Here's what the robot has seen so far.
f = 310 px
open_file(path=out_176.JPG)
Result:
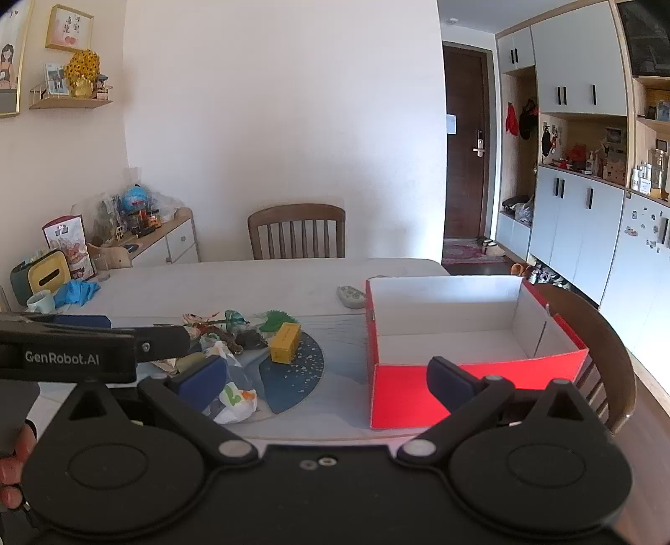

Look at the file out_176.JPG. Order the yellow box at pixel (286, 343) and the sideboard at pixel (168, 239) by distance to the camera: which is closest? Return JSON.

{"result": "yellow box"}

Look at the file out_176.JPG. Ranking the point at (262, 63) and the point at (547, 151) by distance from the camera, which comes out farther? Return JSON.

{"result": "point at (547, 151)"}

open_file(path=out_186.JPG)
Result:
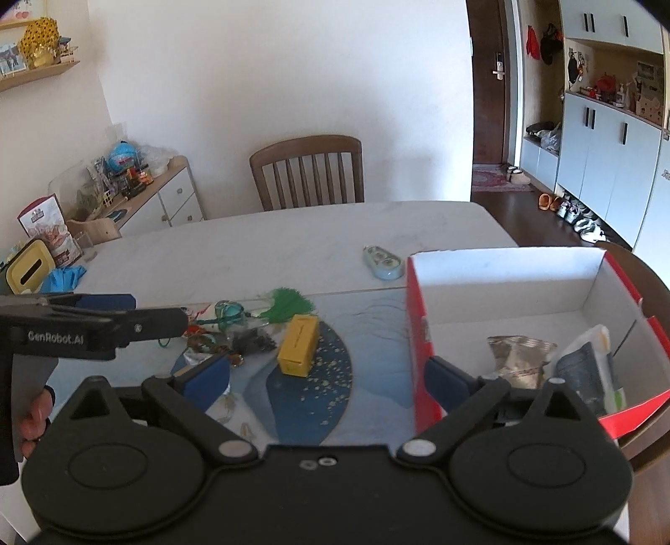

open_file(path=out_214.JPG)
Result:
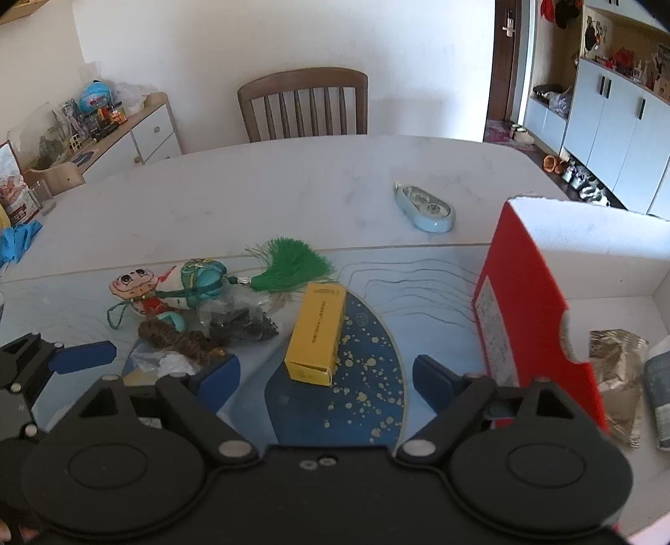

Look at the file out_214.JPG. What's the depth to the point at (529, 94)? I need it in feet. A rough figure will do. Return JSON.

{"result_ft": 7}

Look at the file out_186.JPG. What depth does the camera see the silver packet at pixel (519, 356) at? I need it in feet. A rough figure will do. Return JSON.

{"result_ft": 1}

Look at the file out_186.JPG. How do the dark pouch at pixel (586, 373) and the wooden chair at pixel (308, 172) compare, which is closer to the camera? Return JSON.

{"result": "dark pouch"}

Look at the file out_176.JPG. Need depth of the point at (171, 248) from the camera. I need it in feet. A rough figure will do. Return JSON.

{"result_ft": 4}

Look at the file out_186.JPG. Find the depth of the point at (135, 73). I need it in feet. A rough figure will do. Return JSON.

{"result_ft": 3}

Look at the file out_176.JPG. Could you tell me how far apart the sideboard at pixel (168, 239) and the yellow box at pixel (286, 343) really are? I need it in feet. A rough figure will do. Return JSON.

{"result_ft": 3}

